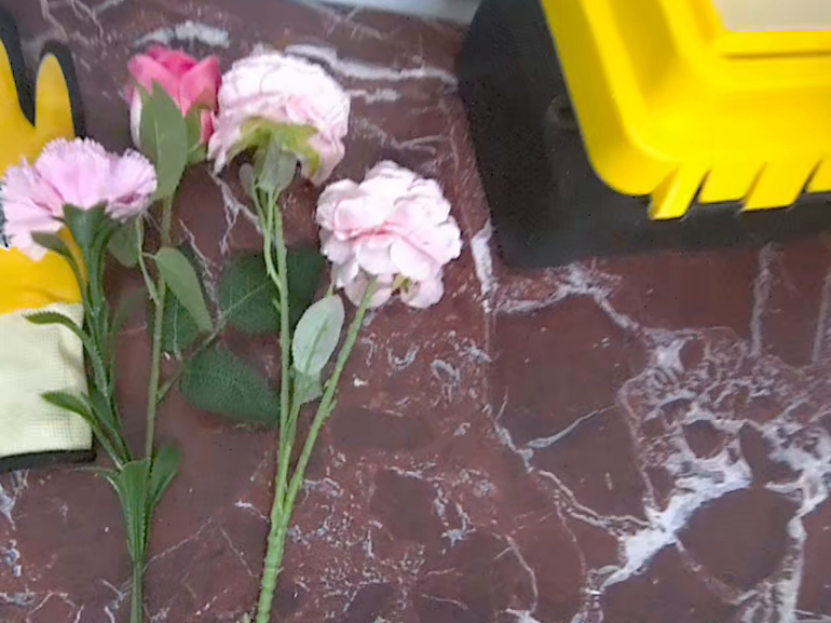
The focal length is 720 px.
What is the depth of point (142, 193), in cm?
35.8
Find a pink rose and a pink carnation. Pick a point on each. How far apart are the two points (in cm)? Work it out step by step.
Pink rose: at (387, 231), depth ≈ 36.8 cm
Pink carnation: at (281, 96), depth ≈ 36.4 cm
Difference across the image ≈ 8.3 cm
Depth difference = 36.8 − 36.4 = 0.4 cm
Total distance = √(difference across the image² + depth difference²) = √(8.3² + 0.4²) = 8.3 cm
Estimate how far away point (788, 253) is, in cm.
47.1
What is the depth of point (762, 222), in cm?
40.3
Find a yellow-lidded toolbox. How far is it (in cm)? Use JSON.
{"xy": [820, 15], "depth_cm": 29.0}
